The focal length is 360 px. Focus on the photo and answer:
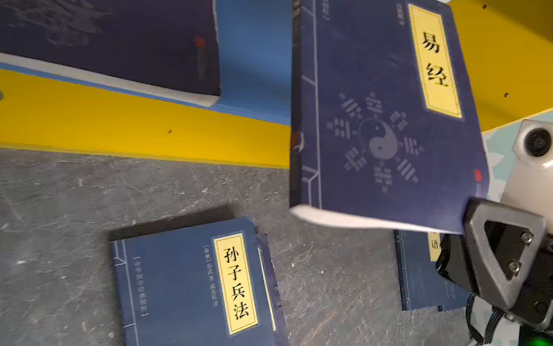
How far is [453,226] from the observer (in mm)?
185

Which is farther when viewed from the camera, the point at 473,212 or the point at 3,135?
the point at 3,135

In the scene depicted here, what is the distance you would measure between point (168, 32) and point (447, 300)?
0.662 m

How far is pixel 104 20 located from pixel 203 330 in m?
0.261

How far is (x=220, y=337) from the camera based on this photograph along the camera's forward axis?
377 millimetres

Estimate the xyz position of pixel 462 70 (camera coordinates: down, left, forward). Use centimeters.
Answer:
(-6.9, -13.2, 22.8)

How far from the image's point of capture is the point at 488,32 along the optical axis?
43.9cm

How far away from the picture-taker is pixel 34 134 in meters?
0.351

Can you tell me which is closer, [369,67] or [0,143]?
[369,67]

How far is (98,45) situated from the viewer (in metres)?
0.239

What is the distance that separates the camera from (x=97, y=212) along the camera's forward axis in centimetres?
37.3

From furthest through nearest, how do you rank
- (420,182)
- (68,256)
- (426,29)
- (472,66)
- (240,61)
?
(472,66) > (68,256) > (240,61) > (426,29) > (420,182)

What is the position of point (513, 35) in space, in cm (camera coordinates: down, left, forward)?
(-17.4, -31.5, 41.1)

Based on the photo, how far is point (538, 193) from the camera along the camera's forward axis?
0.233m

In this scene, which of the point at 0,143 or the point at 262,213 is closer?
the point at 0,143

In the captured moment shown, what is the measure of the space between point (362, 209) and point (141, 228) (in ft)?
0.922

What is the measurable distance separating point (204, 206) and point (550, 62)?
44.7cm

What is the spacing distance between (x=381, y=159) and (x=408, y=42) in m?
0.092

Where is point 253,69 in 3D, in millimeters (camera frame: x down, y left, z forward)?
(-85, 15, 328)

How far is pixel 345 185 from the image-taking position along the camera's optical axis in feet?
0.541

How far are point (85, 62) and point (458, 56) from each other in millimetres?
233

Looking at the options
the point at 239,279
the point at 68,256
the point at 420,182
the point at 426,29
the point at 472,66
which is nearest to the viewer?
the point at 420,182

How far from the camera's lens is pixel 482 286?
210mm
